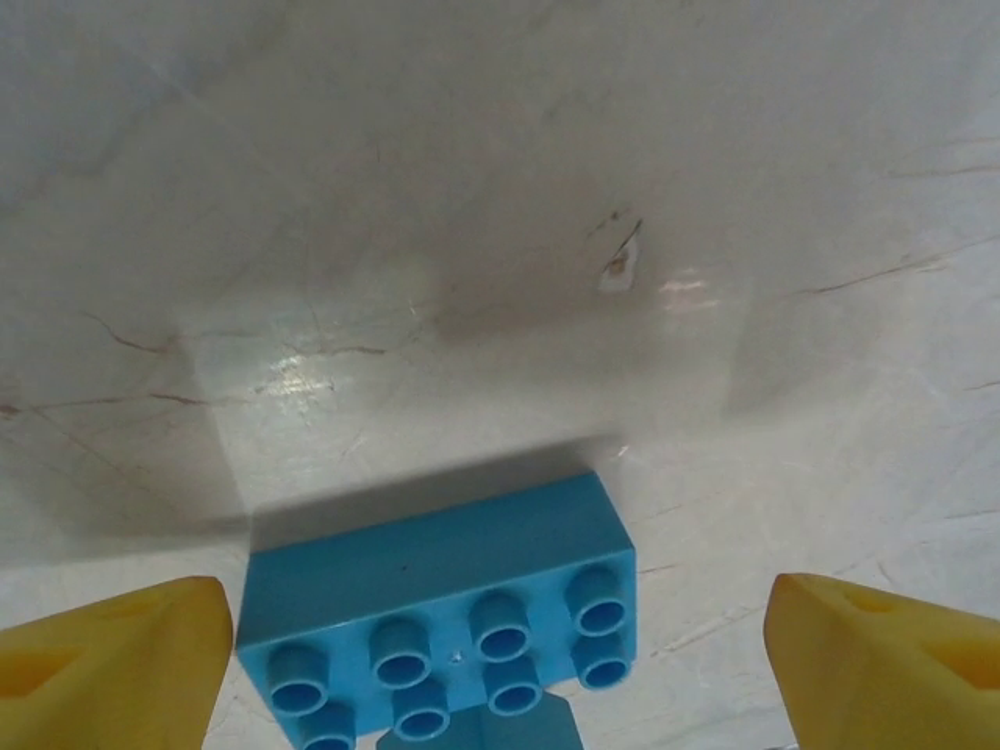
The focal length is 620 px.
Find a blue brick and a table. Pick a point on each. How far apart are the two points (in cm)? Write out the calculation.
Blue brick: pixel (438, 602), depth ≈ 9.5 cm
Table: pixel (469, 235), depth ≈ 8.4 cm
Offset across the image ≈ 5.5 cm
Depth offset = 9.5 - 8.4 = 1.1 cm
Total distance = √(offset across the image² + depth offset²) = √(5.5² + 1.1²) = 5.6 cm
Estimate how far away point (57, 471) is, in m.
0.09
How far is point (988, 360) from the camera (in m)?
0.12
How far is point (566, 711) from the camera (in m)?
0.14
